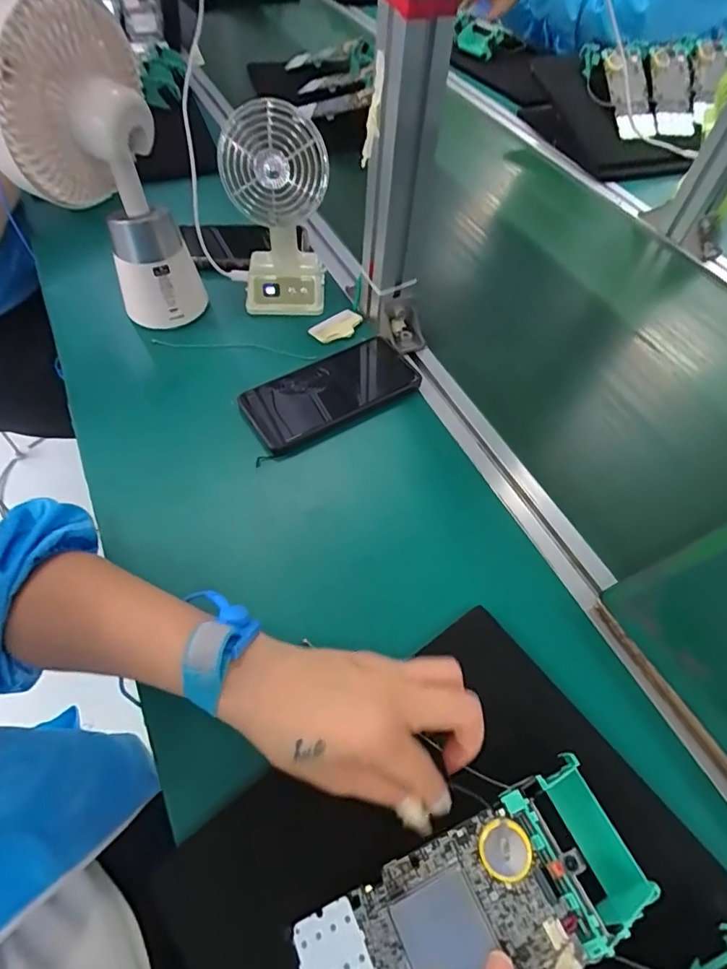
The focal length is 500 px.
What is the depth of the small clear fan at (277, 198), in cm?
48.1
